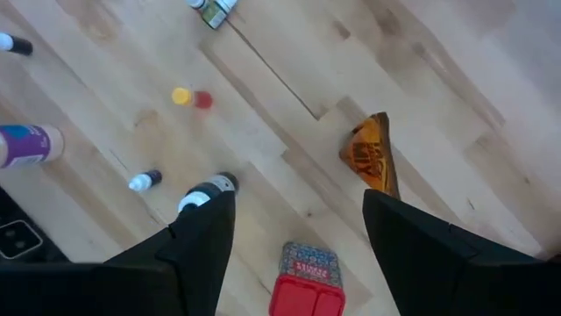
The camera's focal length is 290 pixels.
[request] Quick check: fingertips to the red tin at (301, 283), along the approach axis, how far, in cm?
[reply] 10.5 centimetres
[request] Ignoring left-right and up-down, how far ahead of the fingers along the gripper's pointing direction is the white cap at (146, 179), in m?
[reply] 0.189 metres
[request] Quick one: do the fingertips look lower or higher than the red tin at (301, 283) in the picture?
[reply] higher
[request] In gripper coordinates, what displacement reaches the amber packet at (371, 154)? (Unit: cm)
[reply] right 7.1 centimetres, down 3.2 centimetres, forward 14.1 centimetres
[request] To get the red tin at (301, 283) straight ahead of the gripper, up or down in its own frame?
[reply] down
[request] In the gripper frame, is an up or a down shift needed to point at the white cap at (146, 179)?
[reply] down
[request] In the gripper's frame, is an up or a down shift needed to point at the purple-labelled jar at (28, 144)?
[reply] down
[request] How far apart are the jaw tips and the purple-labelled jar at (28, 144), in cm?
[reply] 35.1 centimetres
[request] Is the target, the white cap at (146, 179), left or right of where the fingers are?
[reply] left
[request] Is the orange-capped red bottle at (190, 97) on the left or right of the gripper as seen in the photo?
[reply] left
